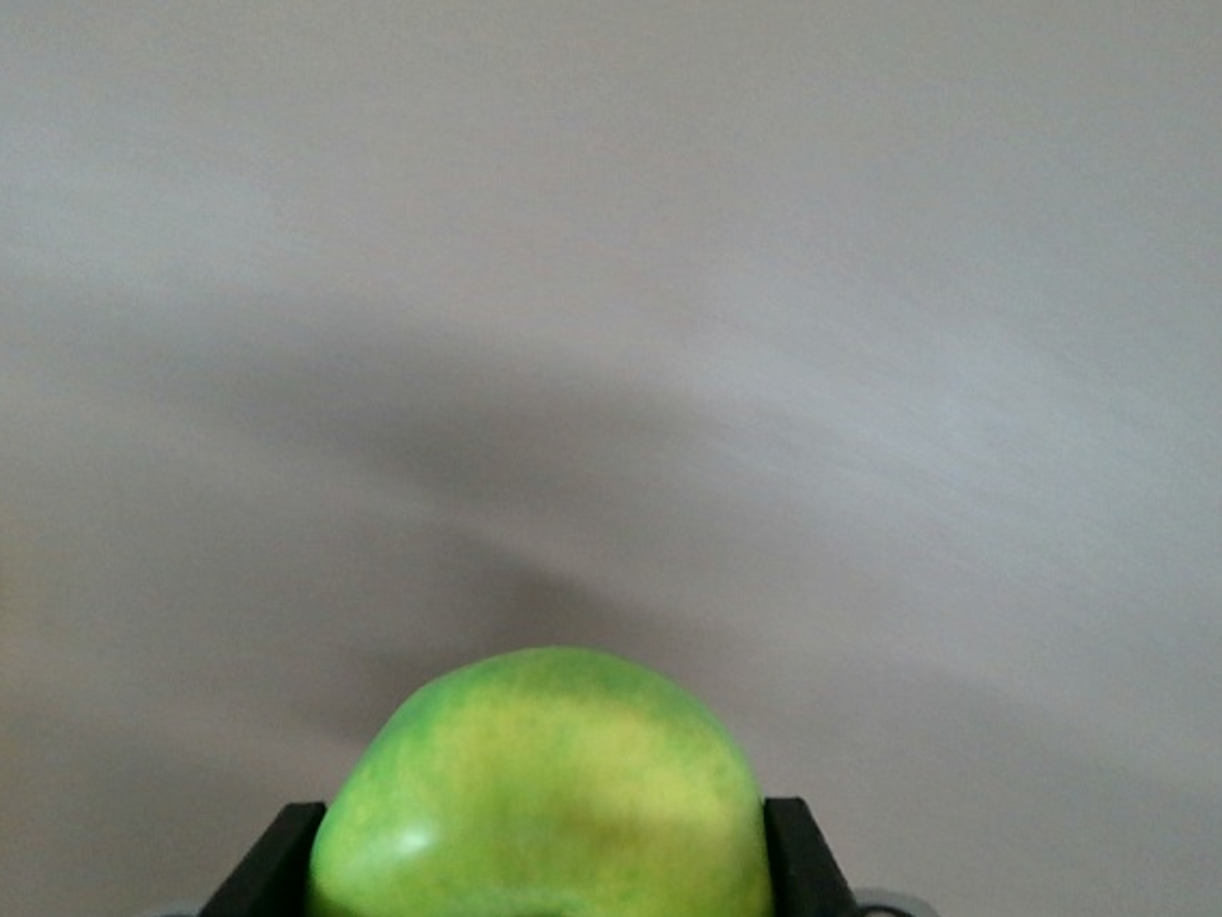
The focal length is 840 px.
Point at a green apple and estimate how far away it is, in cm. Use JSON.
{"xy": [541, 855], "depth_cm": 12.1}
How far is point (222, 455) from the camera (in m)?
0.289
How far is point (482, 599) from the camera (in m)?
0.283
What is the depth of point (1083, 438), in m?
0.253
